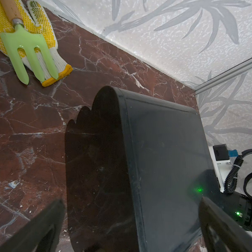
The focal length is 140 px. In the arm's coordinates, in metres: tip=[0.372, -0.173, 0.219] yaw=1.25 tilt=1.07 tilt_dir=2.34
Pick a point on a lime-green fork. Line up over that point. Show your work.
Lime-green fork: at (25, 49)
Spot straight below the gripper: (52, 198)
Gap right in the image: about -0.098 m
Gap up in the image: about 0.236 m
Image right, in the arm's axes = (cos(yaw), sin(yaw)) = (cos(1.25), sin(1.25)) = (0.315, 0.949)
Image up, in the arm's axes = (-sin(yaw), cos(yaw)) = (-0.949, 0.315)
Move = gap right * image right + gap up * image up = -0.098 * (0.315, 0.949) + 0.236 * (-0.949, 0.315) = (-0.255, -0.019) m
Goal = tip + move = (0.372, -0.173) + (-0.255, -0.019) = (0.117, -0.192) m
Distance to move = sqrt((-0.255)^2 + (-0.019)^2) = 0.256 m
Already lined up (within 0.02 m)? 0.256 >= 0.02, so no
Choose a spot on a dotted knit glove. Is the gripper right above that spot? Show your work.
Dotted knit glove: at (48, 39)
Spot straight below the gripper: (52, 198)
Gap right in the image: about -0.071 m
Gap up in the image: about 0.292 m
Image right, in the arm's axes = (cos(yaw), sin(yaw)) = (cos(1.25), sin(1.25)) = (0.315, 0.949)
Image up, in the arm's axes = (-sin(yaw), cos(yaw)) = (-0.949, 0.315)
Move = gap right * image right + gap up * image up = -0.071 * (0.315, 0.949) + 0.292 * (-0.949, 0.315) = (-0.299, 0.025) m
Goal = tip + move = (0.372, -0.173) + (-0.299, 0.025) = (0.073, -0.148) m
Distance to move = sqrt((-0.299)^2 + 0.025^2) = 0.300 m
Lined up (within 0.02 m)? 0.300 >= 0.02, so no
